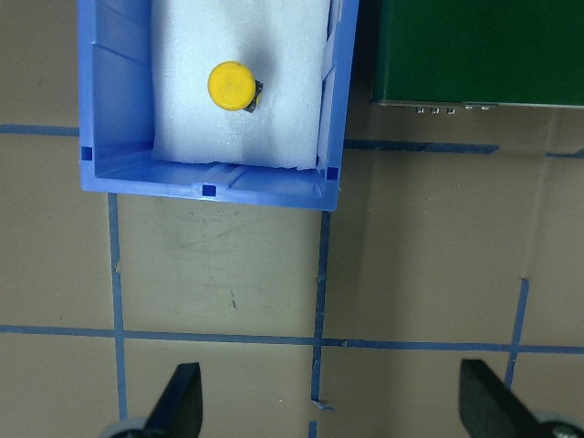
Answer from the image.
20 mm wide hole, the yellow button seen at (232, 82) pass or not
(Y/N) N
